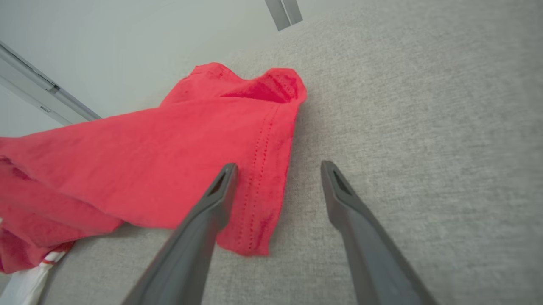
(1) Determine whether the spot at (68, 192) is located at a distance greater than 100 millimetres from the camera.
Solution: Yes.
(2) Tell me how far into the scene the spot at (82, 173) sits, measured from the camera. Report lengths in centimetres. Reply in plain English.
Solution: Along the camera's viewing axis, the spot at (82, 173) is 15.7 centimetres out.
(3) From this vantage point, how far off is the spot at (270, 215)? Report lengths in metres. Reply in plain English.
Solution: From the lens, the spot at (270, 215) is about 0.111 metres away.
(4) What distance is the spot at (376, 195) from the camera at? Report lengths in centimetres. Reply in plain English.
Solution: In this image, the depth of the spot at (376, 195) is roughly 9.9 centimetres.
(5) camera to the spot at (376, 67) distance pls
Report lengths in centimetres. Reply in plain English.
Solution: The spot at (376, 67) appears at a camera distance of 14.9 centimetres.
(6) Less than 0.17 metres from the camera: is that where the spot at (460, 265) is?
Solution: Yes.
